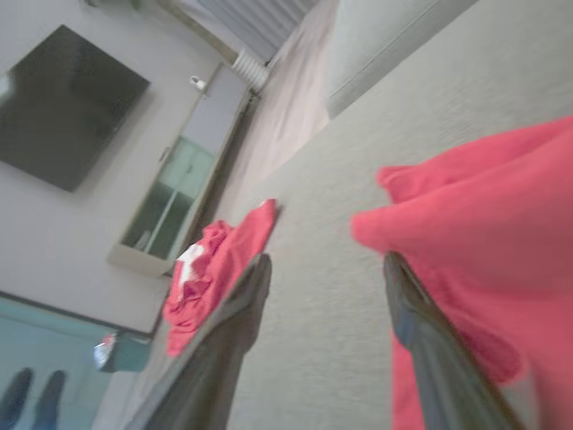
Need the camera-distance difference: pixel column 276, row 64 minus pixel column 361, row 227.
1: 5 feet
2: 11 feet
2: 11 feet
Work out how far pixel column 150, row 108 is from the camera's viewpoint.
1: 44 feet
2: 9 feet
3: 96 feet
4: 20 feet
2: 9 feet
Would you say pixel column 393, row 263 sits under 0.7 feet away from the camera?
1: No
2: Yes
2: Yes
whats closer to the camera pixel column 370, row 227 or pixel column 213, row 116
1: pixel column 213, row 116
2: pixel column 370, row 227
2: pixel column 370, row 227
